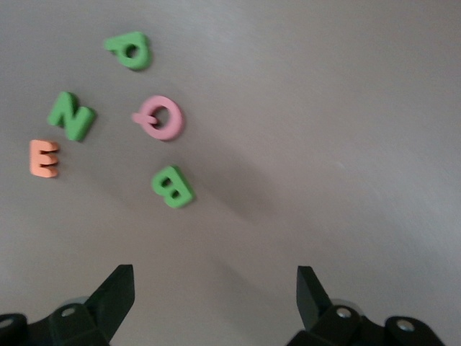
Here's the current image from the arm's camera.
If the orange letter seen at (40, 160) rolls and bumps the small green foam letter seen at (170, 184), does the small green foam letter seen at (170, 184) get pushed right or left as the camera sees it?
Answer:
right
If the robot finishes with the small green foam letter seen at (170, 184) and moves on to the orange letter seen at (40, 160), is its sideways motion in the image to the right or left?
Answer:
left
